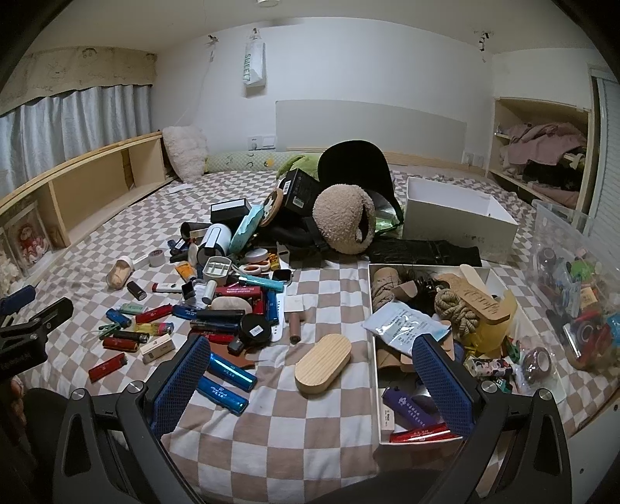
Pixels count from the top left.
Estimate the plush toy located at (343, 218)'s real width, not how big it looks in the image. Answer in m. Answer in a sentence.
The span of the plush toy located at (343, 218) from edge to edge is 0.137 m.
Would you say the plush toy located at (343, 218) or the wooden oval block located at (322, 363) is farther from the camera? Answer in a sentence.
Of the plush toy located at (343, 218) and the wooden oval block located at (322, 363), the camera is farther from the plush toy.
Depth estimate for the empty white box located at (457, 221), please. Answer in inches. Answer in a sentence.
The range from the camera to the empty white box located at (457, 221) is 19.0 in.
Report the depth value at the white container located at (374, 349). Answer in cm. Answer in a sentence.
Relative to the camera, the white container located at (374, 349) sits at a depth of 26.6 cm.
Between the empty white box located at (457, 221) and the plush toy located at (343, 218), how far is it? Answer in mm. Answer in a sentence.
The vector from the plush toy located at (343, 218) to the empty white box located at (457, 221) has a length of 280 mm.
